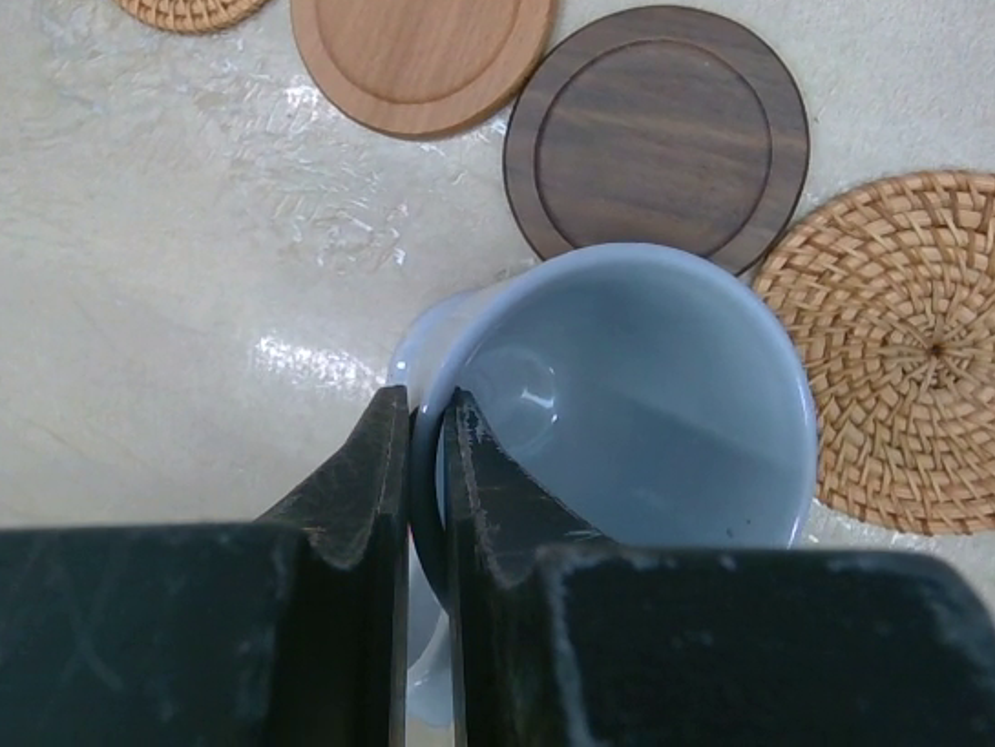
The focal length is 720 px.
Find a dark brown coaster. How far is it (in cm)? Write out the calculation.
Position in the image: (659, 130)
Edge pixels: (510, 123), (807, 148)
Size in the image = sqrt((807 - 510)^2 + (148 - 123)^2) = 298 px
True size: about 8.7 cm
Depth = focal length * true size / size in the image = 720 * 8.7 / 298 = 21.0 cm
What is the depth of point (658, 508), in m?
0.165
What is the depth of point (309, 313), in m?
0.263
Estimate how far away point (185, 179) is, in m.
0.270
